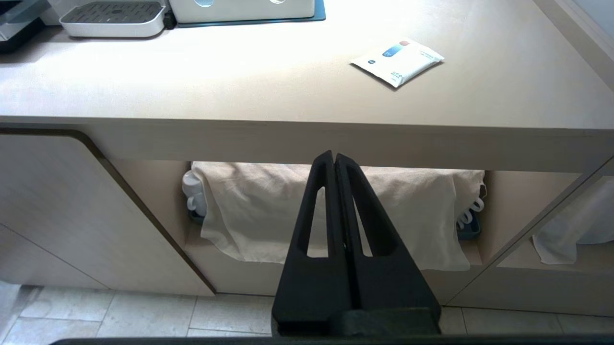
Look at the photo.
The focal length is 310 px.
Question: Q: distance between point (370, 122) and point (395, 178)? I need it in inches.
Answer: 13.7 in

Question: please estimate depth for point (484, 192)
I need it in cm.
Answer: 78.2 cm

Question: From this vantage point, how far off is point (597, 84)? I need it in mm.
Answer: 465 mm

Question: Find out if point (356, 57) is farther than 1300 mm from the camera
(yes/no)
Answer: No

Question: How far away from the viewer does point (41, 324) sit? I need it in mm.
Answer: 1145 mm

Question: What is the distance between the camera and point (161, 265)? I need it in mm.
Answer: 912 mm

